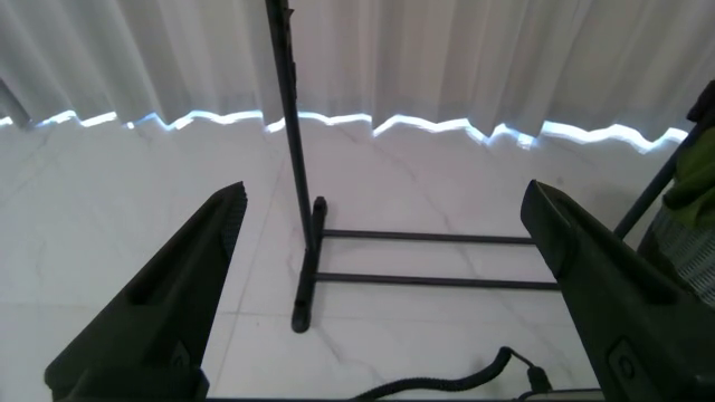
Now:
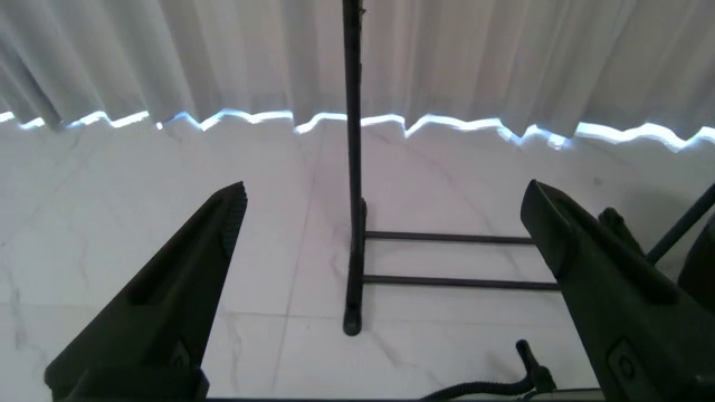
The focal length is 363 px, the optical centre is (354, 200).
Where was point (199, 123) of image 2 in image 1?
[167, 125]
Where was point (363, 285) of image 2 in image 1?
[316, 283]
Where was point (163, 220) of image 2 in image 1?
[124, 219]
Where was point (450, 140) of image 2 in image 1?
[420, 140]
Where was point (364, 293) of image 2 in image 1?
[316, 290]
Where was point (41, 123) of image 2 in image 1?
[10, 122]
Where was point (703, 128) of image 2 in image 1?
[669, 130]
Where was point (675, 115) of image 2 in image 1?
[641, 117]
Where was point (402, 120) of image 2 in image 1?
[370, 119]
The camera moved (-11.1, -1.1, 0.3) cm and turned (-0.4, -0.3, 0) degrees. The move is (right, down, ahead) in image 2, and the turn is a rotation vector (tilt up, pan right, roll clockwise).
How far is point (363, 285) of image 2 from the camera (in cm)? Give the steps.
In image 1: (316, 283)
Lens distortion: small
With the camera's turn undone = (316, 283) rotated by (0.4, 0.3, 0) degrees = (318, 280)
Disparity in x = 318 - 363 = -45 px
Pixels from centre = 318 - 354 = -36 px
Depth = (focal length * move right - pixels from centre * move ahead) / disparity = (363 * (-11.1) - (-36) * 0.3) / (-45) = (-4029.3 - (-10.8)) / (-45) = -4018.5 / (-45) = 89.3 cm
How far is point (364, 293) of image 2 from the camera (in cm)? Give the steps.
In image 1: (316, 290)
Lens distortion: small
With the camera's turn undone = (316, 290) rotated by (0.4, 0.3, 0) degrees = (318, 287)
Disparity in x = 318 - 364 = -46 px
Pixels from centre = 318 - 354 = -36 px
Depth = (focal length * move right - pixels from centre * move ahead) / disparity = (363 * (-11.1) - (-36) * 0.3) / (-46) = (-4029.3 - (-10.8)) / (-46) = -4018.5 / (-46) = 87.4 cm
